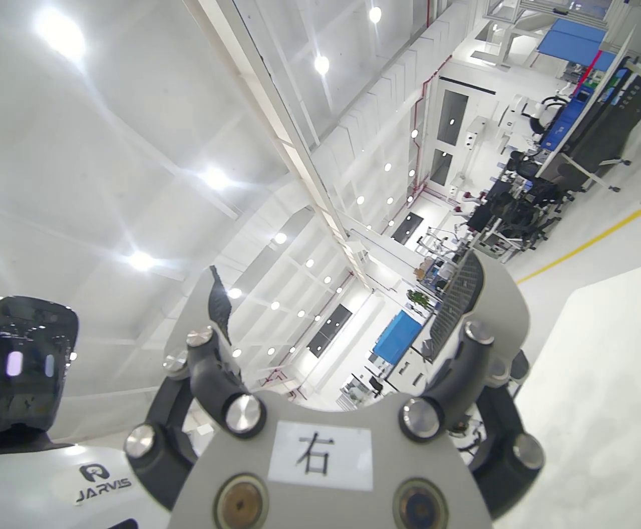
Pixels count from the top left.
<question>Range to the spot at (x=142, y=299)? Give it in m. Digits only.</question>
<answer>3.49</answer>
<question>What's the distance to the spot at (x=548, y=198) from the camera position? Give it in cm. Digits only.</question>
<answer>389</answer>
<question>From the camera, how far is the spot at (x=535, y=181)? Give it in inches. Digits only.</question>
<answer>149</answer>
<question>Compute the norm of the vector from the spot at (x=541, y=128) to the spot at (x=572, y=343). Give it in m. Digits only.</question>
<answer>4.02</answer>
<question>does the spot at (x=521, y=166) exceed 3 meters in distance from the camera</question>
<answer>yep</answer>
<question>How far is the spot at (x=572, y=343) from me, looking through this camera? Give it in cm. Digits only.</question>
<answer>48</answer>
